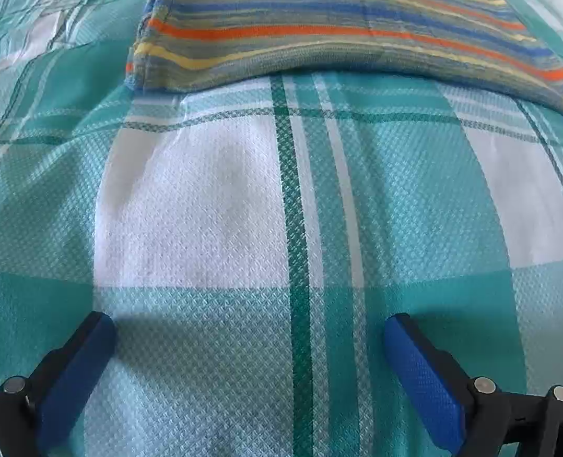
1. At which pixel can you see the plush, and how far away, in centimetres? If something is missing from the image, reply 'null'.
null
2. Where in the image do you see a striped garment, and how far from the camera (in centimetres)? If something is missing from the image, reply 'null'.
[335, 20], 18 centimeters
